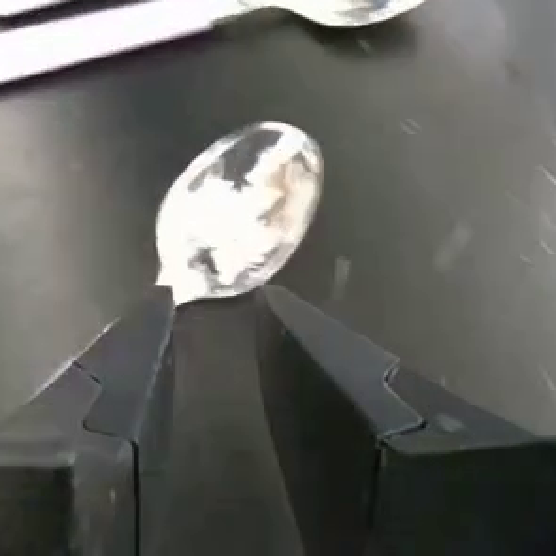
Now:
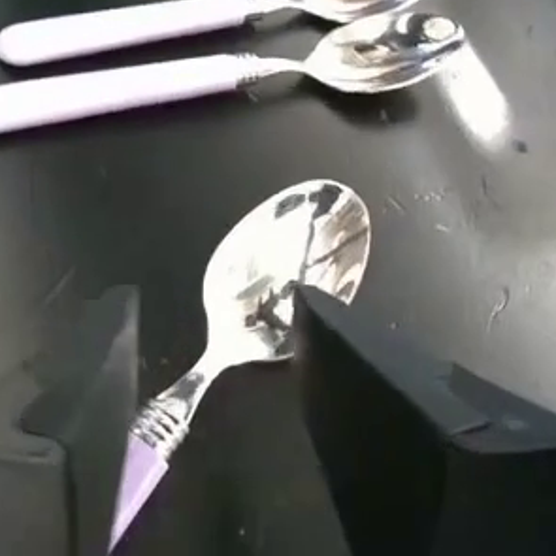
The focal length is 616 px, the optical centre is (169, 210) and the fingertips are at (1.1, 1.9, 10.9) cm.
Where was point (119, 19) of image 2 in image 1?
out of view
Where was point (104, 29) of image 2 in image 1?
out of view
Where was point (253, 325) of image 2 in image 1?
[195, 267]
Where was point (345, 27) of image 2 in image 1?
out of view
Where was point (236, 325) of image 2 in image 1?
[182, 264]
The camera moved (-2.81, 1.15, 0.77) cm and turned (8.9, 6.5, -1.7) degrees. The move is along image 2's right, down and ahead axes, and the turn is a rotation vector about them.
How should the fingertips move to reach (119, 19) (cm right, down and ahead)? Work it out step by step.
In image 1: out of view, so can't triangulate
Estimated depth ≈ 20.6 cm
Right of the camera = (x - centre x) × depth / focal length = (119 - 169) × 20.6 / 616 = -1.7 cm
Down from the camera = (y - centre y) × depth / focal length = (19 - 210) × 20.6 / 616 = -6.4 cm
Offset = (right, down, depth) - fingertips = (-1.7, -6.4, 20.6) - (1.1, 1.9, 10.9) = (-2.8, -8.3, 9.7) cm
Between the fingers? no
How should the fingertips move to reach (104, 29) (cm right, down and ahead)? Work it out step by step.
In image 1: out of view, so can't triangulate
Estimated depth ≈ 20.3 cm
Right of the camera = (x - centre x) × depth / focal length = (104 - 169) × 20.3 / 616 = -2.1 cm
Down from the camera = (y - centre y) × depth / focal length = (29 - 210) × 20.3 / 616 = -6.0 cm
Offset = (right, down, depth) - fingertips = (-2.1, -6.0, 20.3) - (1.1, 1.9, 10.9) = (-3.2, -7.9, 9.4) cm
Between the fingers? no
